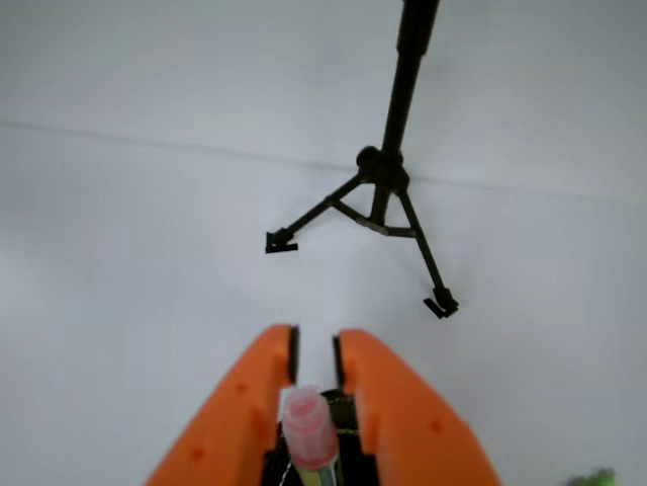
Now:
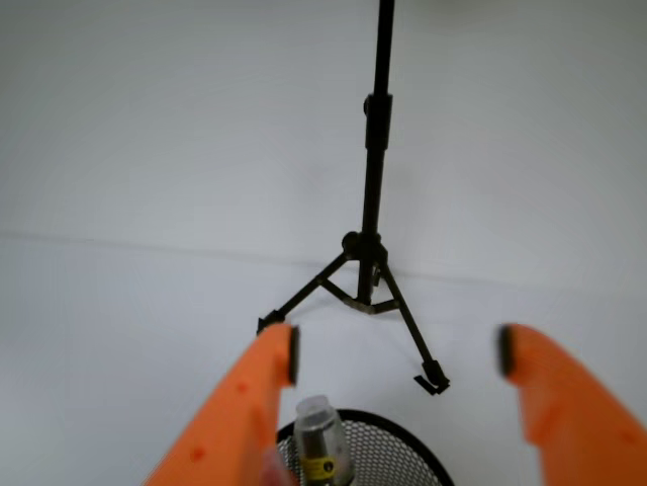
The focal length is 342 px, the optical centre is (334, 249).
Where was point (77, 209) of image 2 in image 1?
[45, 97]
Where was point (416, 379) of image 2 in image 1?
[425, 301]
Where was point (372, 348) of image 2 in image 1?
[383, 269]
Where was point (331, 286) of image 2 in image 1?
[343, 207]
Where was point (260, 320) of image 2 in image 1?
[268, 234]
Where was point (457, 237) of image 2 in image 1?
[487, 140]
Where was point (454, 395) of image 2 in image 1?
[461, 319]
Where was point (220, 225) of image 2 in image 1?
[213, 119]
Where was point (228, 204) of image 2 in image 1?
[219, 93]
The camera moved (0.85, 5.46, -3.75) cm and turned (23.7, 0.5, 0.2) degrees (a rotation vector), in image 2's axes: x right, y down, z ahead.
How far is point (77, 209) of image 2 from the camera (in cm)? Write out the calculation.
In image 1: (45, 97)
Lens distortion: small
Without the rotation = (45, 97) rotated by (-23.7, -0.5, -0.2) degrees = (65, 248)
Disparity in y = 248 - 209 = 39 px
Pixels from centre = 248 - 249 = -1 px
Depth = (focal length * move down - pixels from centre * move ahead) / disparity = (342 * 5.46 - (-1) * (-3.75)) / 39 = (1867.32 - 3.75) / 39 = 1863.57 / 39 = 47.8 cm
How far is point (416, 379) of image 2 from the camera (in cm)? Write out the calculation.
In image 1: (425, 301)
Lens distortion: small
Without the rotation = (425, 301) rotated by (-23.7, -0.5, -0.2) degrees = (437, 465)
Disparity in y = 465 - 379 = 86 px
Pixels from centre = 465 - 249 = 216 px
Depth = (focal length * move down - pixels from centre * move ahead) / disparity = (342 * 5.46 - 216 * (-3.75)) / 86 = (1867.32 - (-810)) / 86 = 2677.32 / 86 = 31.1 cm
